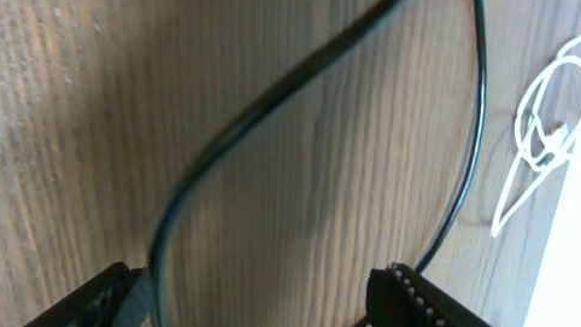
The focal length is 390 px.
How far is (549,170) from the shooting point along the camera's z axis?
1.244 feet

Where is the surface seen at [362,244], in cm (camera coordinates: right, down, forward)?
(3.8, 4.4, 21.9)

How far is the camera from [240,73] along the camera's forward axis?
0.135 metres

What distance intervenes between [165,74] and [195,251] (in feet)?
0.222

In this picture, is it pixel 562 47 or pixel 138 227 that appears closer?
pixel 138 227

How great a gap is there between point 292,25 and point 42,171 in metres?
0.096

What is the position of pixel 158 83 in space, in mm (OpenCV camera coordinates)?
(-41, -25, 118)

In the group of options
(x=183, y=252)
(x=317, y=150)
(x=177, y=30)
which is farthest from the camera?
(x=317, y=150)

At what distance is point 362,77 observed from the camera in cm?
17.7

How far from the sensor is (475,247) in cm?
32.3

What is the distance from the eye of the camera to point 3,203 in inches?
3.93

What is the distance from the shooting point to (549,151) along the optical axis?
363 millimetres

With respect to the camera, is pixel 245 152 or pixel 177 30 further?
pixel 245 152

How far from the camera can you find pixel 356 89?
0.177 meters

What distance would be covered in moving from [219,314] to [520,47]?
0.828 feet

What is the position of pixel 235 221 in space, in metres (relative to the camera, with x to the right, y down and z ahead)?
(-0.022, 0.023, 0.156)

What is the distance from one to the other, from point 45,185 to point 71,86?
29mm

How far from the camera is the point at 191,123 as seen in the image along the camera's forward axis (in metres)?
0.129

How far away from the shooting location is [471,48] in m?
0.230

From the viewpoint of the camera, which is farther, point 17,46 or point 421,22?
point 421,22

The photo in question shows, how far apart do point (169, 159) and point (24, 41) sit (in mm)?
54

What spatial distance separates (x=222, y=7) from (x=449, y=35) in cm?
13.9

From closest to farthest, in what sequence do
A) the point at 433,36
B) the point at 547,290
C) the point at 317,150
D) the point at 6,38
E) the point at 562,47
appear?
the point at 6,38, the point at 317,150, the point at 433,36, the point at 562,47, the point at 547,290
